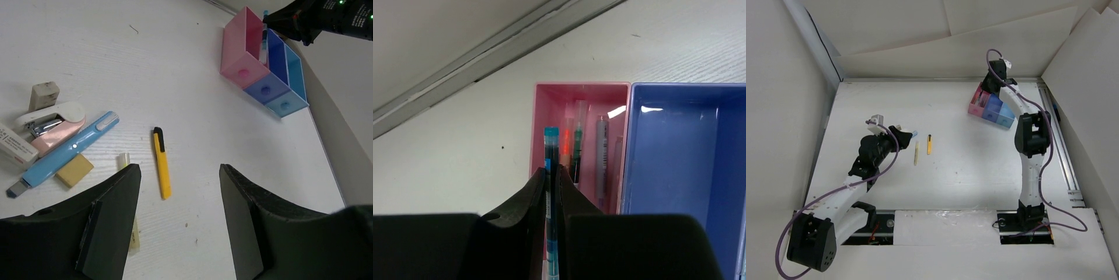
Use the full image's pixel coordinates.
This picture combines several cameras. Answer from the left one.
Are the gripper fingertips closer than 86 mm to the white box located at (14, 147)? -> no
Under 400 mm from my fingertips to the light blue pen-like cutter located at (64, 154)? -> yes
Which side would I find the yellow pen located at (160, 164) on relative to my fingers, left or right? -> left
